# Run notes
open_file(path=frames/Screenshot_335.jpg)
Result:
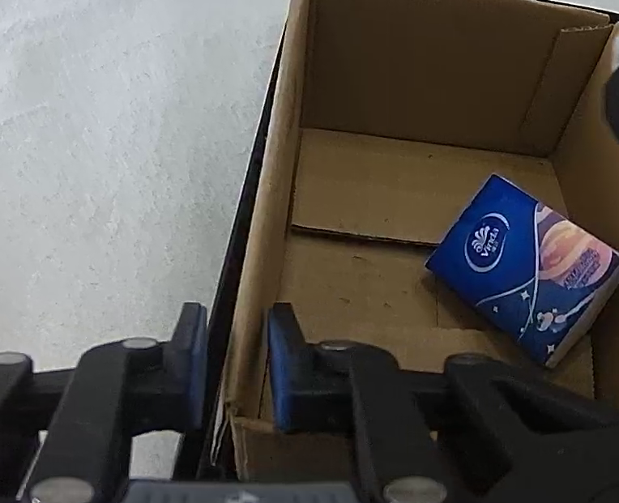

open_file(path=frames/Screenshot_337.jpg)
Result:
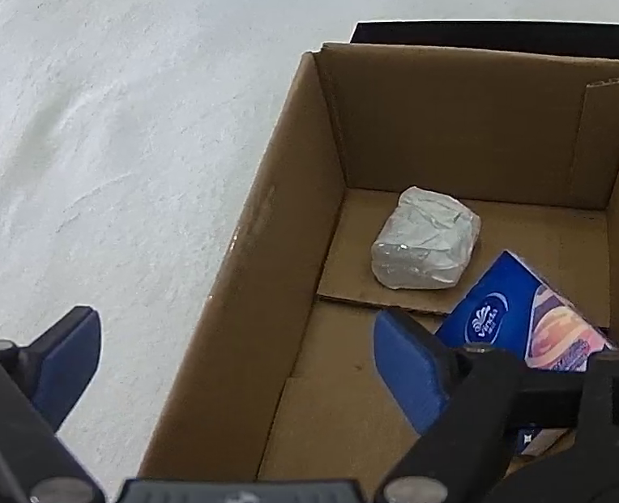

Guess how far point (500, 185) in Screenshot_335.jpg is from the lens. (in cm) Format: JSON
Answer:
{"value_cm": 22.9}
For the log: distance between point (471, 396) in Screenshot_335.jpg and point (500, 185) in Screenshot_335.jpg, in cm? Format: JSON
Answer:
{"value_cm": 15.6}
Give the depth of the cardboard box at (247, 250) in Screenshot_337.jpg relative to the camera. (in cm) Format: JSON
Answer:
{"value_cm": 19.4}
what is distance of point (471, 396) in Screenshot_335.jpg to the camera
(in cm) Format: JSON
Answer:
{"value_cm": 8.8}
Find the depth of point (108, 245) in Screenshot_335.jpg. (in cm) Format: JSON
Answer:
{"value_cm": 26.2}
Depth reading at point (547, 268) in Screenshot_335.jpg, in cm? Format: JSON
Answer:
{"value_cm": 20.5}
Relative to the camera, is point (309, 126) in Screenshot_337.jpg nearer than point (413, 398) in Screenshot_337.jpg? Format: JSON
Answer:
{"value": false}
